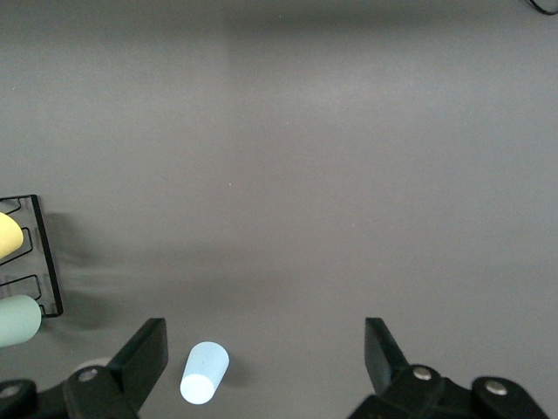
Question: In this picture, how far from the camera is the blue cup at column 203, row 373, in cm?
Answer: Roughly 55.3 cm

Question: How far off is the spot at column 167, row 154 from whoever took this picture, in cm?
Answer: Roughly 56.6 cm

Question: Please report the distance between the lens and the spot at column 188, row 136. Report lengths in cm.
Answer: Roughly 56.0 cm

Question: Distance to the spot at column 55, row 358 exceeds distance to the spot at column 125, row 58 by how much, in cm?
Answer: Roughly 11.0 cm

Question: What's the distance from my viewpoint to the spot at column 54, row 369, in cm?
Answer: Roughly 65.2 cm

Question: depth from camera for the spot at column 507, row 271
Report lengths in cm.
Answer: Roughly 59.4 cm

